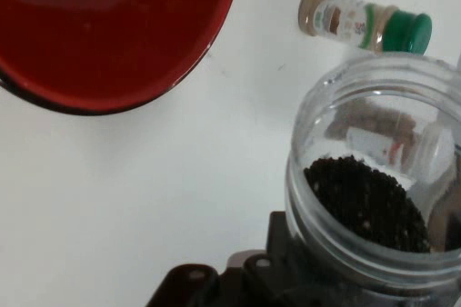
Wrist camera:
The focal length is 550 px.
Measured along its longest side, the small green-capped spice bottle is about one hundred five millimetres.
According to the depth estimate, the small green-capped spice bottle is four hundred ten millimetres from the camera.
